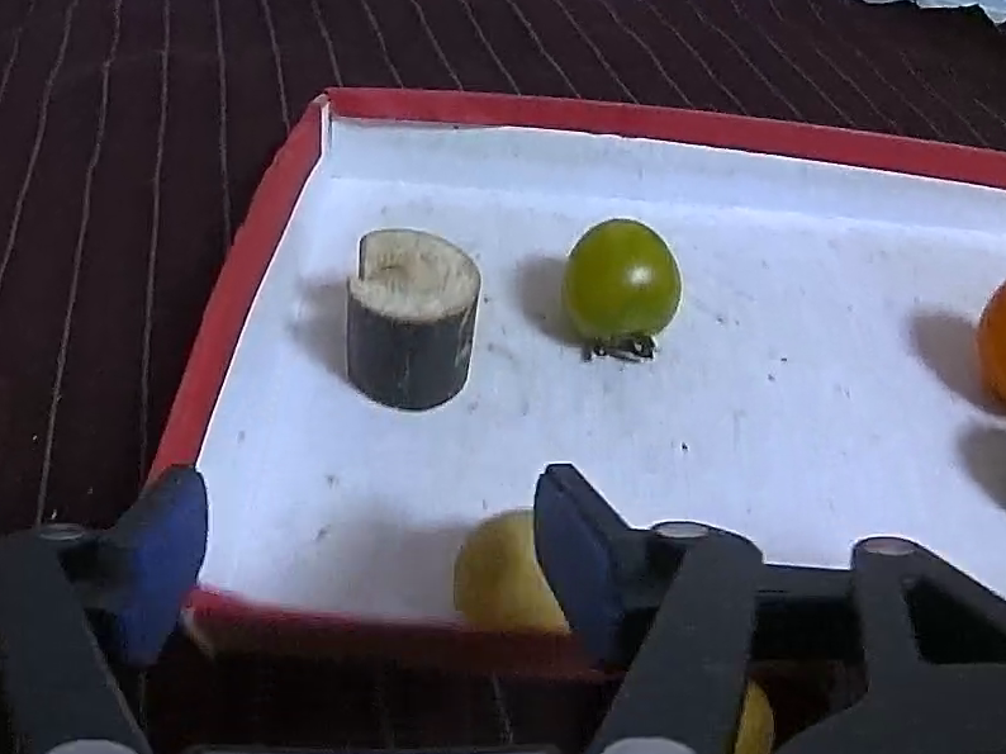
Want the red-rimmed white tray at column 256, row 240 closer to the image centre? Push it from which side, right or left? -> left
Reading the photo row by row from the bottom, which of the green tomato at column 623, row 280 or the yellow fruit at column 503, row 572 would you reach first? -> the yellow fruit
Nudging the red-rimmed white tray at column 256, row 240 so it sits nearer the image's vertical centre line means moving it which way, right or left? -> right
